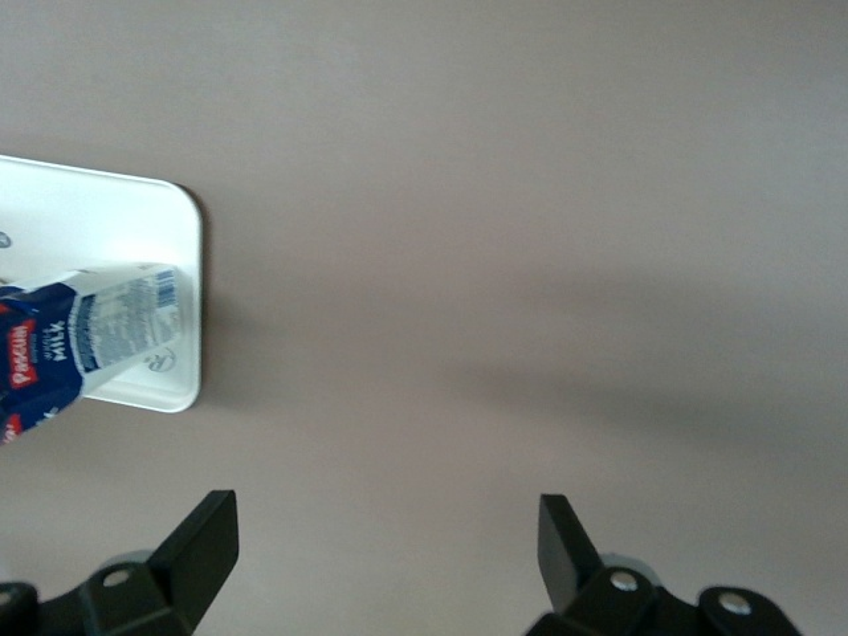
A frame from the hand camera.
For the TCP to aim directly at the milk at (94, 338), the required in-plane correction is 23.9 cm to the left and 2.0 cm up.
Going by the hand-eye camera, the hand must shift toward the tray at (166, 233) up.
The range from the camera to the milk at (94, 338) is 38.5 cm.
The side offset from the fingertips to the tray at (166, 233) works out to 21.8 cm to the left.
